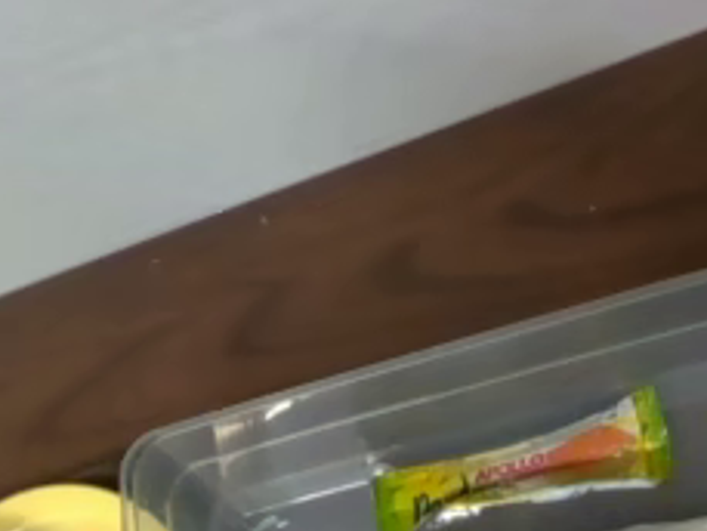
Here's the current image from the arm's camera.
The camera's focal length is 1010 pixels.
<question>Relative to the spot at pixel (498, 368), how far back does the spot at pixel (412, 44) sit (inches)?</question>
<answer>4 in.</answer>
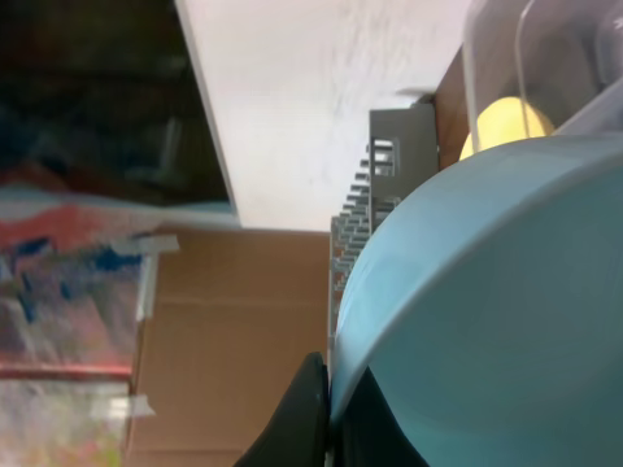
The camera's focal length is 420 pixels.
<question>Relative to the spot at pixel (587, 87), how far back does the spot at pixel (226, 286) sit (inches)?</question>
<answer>36 in.</answer>
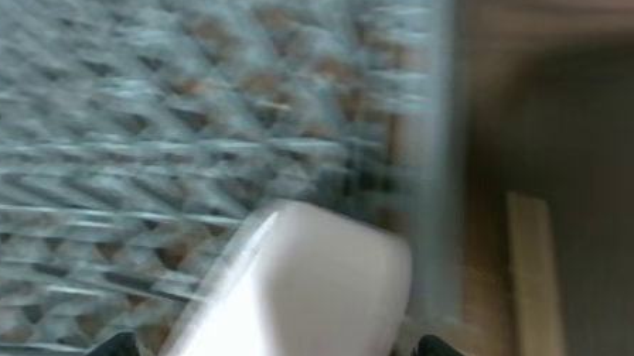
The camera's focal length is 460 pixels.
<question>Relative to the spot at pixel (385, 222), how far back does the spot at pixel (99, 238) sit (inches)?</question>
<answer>2 in.</answer>
